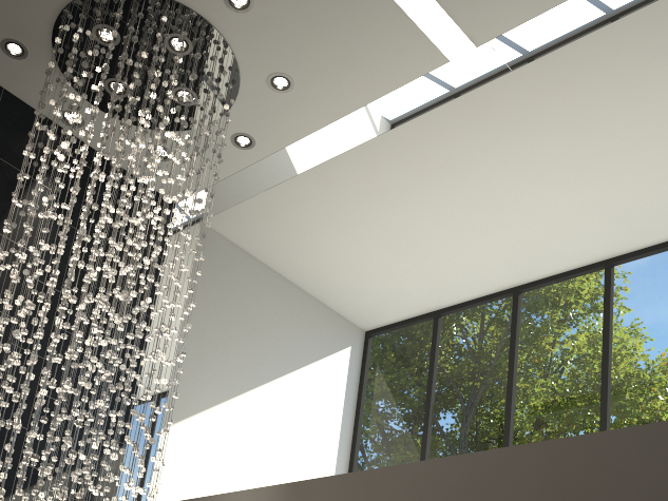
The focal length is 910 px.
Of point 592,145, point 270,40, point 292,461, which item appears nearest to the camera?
point 270,40

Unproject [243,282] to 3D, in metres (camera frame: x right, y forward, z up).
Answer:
(-0.82, 8.43, -0.29)

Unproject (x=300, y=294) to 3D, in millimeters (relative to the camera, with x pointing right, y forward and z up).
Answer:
(-326, 8992, -431)

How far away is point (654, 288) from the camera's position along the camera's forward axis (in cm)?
763

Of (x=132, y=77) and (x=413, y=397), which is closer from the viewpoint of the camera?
(x=132, y=77)

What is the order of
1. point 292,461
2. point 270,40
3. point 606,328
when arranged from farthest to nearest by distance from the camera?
point 292,461, point 606,328, point 270,40

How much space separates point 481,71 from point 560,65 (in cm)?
49

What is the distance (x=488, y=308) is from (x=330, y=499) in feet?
11.7

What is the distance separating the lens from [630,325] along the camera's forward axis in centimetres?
759

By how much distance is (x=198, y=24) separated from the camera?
637 centimetres

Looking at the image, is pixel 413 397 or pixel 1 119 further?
pixel 413 397

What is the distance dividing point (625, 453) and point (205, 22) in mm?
3809

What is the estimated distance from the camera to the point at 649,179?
716 centimetres

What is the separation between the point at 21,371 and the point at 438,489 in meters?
2.47

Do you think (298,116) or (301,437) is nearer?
(298,116)

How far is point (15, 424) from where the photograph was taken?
4.62 metres

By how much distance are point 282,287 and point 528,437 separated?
8.92 ft

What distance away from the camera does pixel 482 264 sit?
27.3 feet

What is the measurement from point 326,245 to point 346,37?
2.39m

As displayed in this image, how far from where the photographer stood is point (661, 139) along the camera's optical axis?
268 inches

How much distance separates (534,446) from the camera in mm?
4807

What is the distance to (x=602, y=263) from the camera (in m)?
8.07

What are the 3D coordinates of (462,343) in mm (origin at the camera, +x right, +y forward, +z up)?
(1212, 8685, -871)
